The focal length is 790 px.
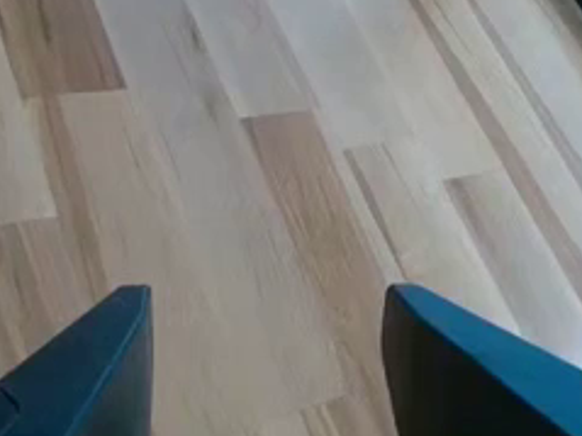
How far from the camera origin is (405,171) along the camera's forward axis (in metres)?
0.358

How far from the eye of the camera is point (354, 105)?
14.25 inches

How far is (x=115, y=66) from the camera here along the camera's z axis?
308 mm

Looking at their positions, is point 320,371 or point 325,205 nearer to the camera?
point 320,371

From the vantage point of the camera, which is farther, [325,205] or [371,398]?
[325,205]

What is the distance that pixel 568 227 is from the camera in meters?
0.392

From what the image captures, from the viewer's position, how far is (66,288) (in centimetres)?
25.5

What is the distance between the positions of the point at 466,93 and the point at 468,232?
0.083 metres

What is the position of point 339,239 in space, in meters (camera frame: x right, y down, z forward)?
(0.018, 0.008, 0.320)

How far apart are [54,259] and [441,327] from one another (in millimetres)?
191

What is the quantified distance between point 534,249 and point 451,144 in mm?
60

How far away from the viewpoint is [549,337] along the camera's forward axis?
35.1 centimetres

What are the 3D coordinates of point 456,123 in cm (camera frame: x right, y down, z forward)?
(7.8, -4.6, 39.1)

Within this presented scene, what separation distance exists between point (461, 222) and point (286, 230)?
9.0 centimetres

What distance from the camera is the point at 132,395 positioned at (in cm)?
8.7

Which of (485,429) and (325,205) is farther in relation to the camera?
(325,205)

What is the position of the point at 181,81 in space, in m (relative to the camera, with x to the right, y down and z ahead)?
(-0.045, -0.056, 0.320)

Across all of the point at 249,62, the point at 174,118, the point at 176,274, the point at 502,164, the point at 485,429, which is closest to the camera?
the point at 485,429

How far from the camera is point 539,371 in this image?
3.19 inches

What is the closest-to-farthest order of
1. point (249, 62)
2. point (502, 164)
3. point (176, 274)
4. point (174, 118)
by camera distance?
point (176, 274), point (174, 118), point (249, 62), point (502, 164)

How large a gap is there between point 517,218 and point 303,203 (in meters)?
0.115

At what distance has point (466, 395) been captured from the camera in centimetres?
8.4
